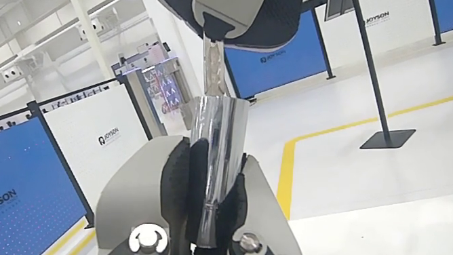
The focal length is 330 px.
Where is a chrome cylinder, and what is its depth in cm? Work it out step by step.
Location: (217, 136)
Opposite edges: (203, 247), (221, 95)
Apparent span = sqrt((221 - 203)**2 + (247 - 95)**2) = 153 px
Physical span ~ 5.0 cm
Depth = focal length * physical span / apparent span = 330 * 5.0 / 153 = 10.8 cm
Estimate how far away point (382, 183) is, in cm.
182.2
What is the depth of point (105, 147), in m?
3.39
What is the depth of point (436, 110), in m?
2.39
